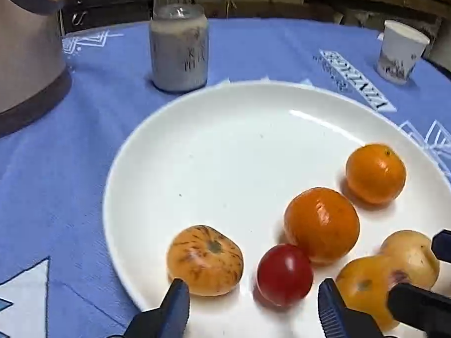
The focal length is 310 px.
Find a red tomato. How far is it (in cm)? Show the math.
Pixel: (284, 274)
Edge pixels: (268, 250), (299, 300)
Size in the image = √((299 − 268)² + (300 − 250)²) = 59 px
Physical size ≈ 3.1 cm
Distance = focal length × physical size ÷ size in the image = 310 × 3.1 ÷ 59 = 16.3 cm
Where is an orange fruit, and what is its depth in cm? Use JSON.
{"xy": [320, 220], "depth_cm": 16.6}
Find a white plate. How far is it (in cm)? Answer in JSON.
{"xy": [224, 158], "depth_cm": 24.3}
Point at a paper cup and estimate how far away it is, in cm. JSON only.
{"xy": [403, 45], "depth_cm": 35.5}
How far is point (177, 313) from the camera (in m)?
0.102
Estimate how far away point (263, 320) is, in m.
0.163
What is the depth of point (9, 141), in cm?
24.7
